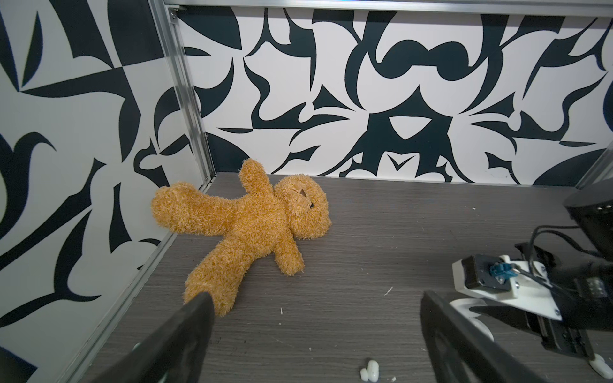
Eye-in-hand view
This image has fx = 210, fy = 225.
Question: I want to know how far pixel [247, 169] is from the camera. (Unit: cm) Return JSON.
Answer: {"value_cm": 41.1}

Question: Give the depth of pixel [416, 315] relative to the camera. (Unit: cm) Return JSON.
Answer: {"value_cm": 35.0}

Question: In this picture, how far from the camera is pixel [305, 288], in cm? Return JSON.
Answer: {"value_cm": 37.9}

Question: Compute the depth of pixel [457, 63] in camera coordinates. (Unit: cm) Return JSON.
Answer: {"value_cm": 53.1}

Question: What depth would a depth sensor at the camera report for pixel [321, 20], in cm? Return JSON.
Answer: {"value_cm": 48.9}

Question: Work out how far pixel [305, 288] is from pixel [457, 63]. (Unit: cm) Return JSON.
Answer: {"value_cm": 60.0}

